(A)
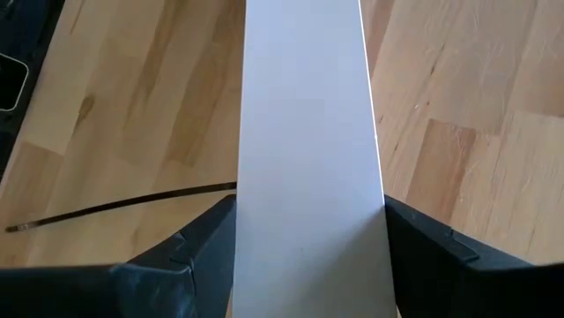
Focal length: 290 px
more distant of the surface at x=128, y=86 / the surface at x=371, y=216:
the surface at x=128, y=86
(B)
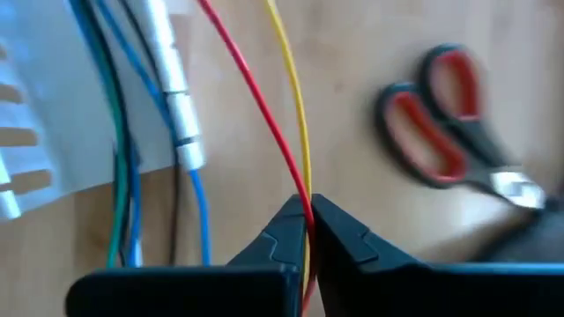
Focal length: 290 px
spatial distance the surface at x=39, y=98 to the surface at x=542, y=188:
28.3cm
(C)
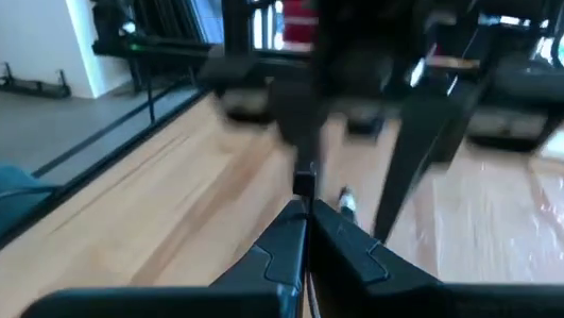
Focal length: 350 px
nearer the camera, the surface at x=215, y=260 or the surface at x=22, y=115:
the surface at x=215, y=260
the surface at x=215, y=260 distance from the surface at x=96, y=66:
235.0cm
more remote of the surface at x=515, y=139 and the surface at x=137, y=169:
the surface at x=137, y=169
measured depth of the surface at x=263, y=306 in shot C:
3.5cm
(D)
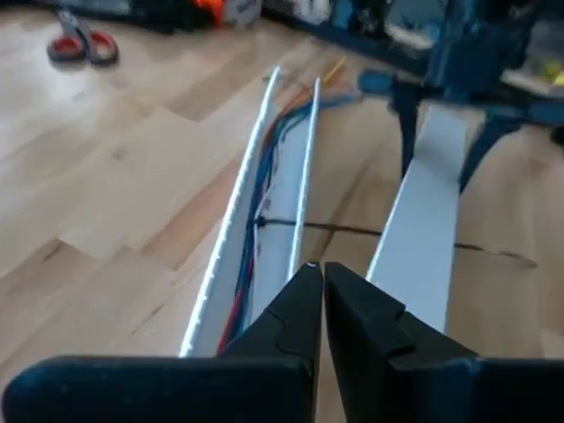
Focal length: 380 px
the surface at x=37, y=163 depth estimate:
32.0cm
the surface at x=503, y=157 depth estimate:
49.4cm
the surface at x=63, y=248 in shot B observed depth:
11.2cm
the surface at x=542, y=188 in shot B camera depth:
19.2cm
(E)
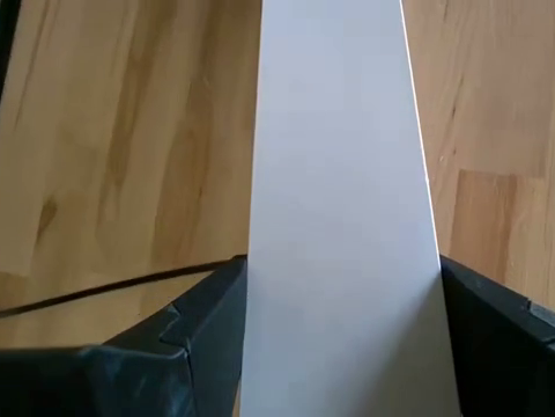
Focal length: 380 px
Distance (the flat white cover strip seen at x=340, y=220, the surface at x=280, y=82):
5.1cm
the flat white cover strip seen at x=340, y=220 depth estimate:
9.4cm
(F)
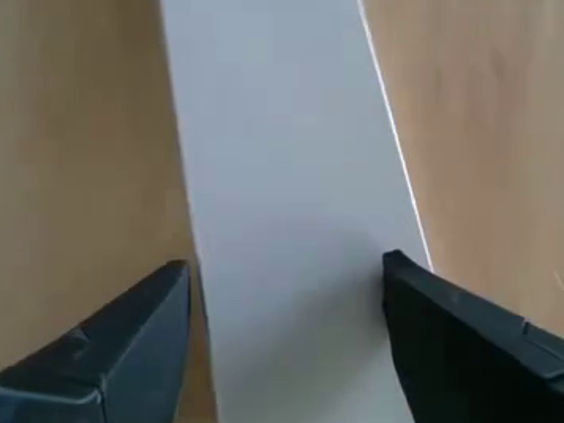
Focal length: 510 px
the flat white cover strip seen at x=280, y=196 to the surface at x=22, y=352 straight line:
5.6cm
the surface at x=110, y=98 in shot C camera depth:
222.2cm
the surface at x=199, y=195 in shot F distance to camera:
9.9cm
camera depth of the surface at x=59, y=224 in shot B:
11.2cm
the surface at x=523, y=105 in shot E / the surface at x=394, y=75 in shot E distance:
12.5cm
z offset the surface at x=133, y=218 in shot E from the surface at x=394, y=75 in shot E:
13.4cm
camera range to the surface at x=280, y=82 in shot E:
11.8cm
